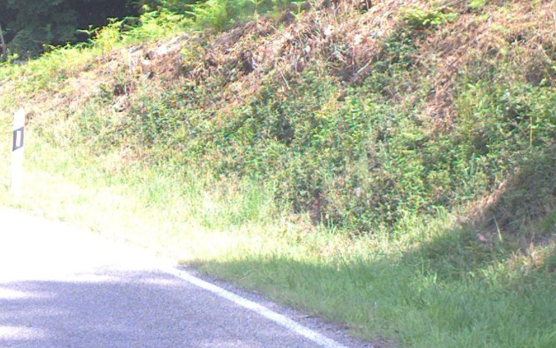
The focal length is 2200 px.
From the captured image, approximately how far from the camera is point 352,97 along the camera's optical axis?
83.5ft

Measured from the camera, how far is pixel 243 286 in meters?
15.9

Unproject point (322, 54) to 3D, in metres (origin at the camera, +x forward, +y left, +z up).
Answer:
(27.39, -0.55, 1.47)

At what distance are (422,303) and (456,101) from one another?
9.43m

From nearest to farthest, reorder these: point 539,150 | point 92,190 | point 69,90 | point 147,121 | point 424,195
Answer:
point 539,150
point 424,195
point 92,190
point 147,121
point 69,90

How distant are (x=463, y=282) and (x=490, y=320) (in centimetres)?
234

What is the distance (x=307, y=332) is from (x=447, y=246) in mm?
5631

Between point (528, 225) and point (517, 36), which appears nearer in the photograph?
point (528, 225)

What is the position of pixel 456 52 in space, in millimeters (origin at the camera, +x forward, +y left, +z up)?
(24191, -1952, 1323)

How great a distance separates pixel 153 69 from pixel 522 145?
14.5 m

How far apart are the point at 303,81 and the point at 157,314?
538 inches

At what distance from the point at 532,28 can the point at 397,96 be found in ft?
7.68

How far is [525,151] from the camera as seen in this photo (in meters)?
20.1

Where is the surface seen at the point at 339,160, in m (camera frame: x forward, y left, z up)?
(24.20, -0.67, 0.14)

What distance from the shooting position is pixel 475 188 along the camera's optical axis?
20879 mm

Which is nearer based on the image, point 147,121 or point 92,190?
point 92,190

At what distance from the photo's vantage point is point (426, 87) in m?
24.1

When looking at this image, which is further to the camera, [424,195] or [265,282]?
[424,195]

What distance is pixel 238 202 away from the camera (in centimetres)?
2507

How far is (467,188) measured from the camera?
21024mm

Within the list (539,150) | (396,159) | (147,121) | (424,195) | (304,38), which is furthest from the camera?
(147,121)

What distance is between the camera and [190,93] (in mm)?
31987

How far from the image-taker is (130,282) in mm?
16075
